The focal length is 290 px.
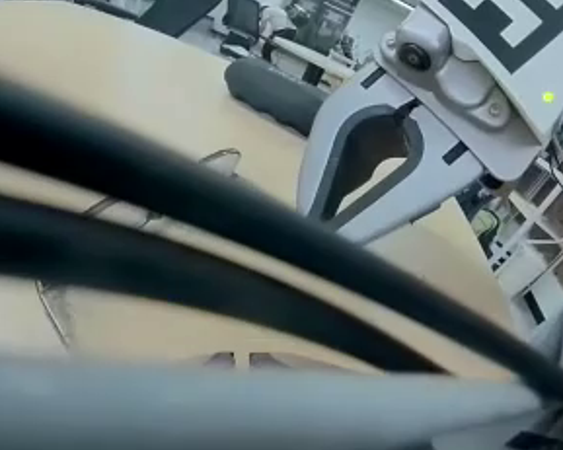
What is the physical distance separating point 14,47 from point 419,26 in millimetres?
427

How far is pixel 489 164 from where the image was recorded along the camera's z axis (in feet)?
0.421

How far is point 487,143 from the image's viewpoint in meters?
0.129

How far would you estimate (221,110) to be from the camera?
0.339m

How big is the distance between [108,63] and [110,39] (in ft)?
0.456

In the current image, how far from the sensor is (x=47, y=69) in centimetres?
23.0

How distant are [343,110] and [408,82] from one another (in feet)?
0.127

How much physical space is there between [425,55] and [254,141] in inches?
8.36

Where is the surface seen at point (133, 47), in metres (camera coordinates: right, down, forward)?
(-0.236, -0.294, 0.397)

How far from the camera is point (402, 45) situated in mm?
128

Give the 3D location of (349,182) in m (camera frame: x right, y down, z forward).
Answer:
(0.045, -0.028, 0.194)

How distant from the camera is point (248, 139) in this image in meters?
0.309

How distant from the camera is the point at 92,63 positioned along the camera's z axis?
0.287 m

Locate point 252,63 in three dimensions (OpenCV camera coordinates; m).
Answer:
(-0.034, -0.211, 0.351)

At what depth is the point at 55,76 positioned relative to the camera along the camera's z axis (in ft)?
0.739

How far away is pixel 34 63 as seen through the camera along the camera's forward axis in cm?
22.5
